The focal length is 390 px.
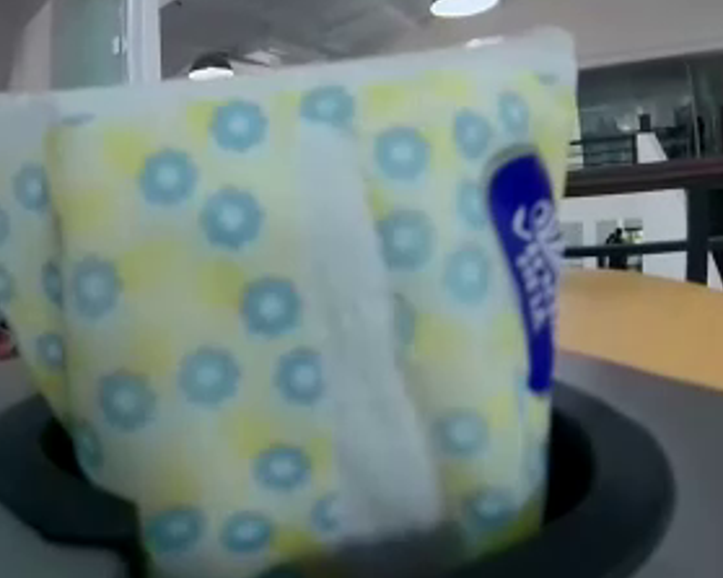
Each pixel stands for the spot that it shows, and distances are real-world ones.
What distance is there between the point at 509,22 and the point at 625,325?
5.70 meters

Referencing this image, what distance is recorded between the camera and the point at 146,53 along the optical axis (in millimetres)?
1366

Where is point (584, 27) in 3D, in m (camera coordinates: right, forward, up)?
(3.247, 4.227, 3.283)

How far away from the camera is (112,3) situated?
123.9 centimetres

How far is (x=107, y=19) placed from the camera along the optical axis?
4.152 feet

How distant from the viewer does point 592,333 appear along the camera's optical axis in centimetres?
66.6

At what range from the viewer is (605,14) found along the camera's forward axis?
13.282 ft

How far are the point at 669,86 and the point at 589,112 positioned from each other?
1.21m

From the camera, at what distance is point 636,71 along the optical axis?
4342 millimetres

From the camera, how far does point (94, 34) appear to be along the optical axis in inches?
49.06

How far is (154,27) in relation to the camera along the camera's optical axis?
1.35 meters

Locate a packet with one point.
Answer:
(288, 338)

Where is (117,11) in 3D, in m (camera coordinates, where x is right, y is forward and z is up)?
(-1.125, 1.245, 1.192)
